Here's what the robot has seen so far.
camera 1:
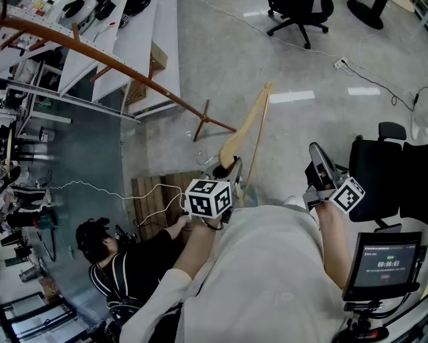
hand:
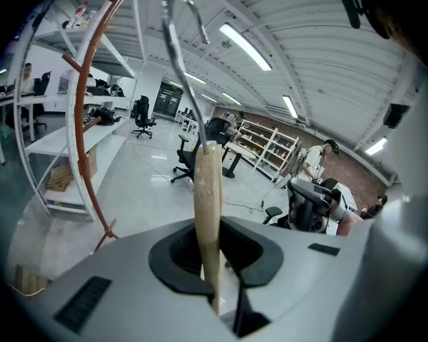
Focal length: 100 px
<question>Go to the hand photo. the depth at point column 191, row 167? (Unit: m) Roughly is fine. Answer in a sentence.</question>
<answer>Looking through the camera, point column 191, row 167 is about 1.3 m away.</answer>
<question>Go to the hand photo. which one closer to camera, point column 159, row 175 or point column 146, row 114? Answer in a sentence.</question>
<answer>Point column 159, row 175 and point column 146, row 114 differ in depth, and the closer of them is point column 159, row 175.</answer>
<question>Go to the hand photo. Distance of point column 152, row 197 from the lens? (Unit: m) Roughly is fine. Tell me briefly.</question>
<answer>Point column 152, row 197 is at a depth of 1.1 m.</answer>
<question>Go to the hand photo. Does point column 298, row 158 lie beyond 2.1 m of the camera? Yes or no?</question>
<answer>no</answer>
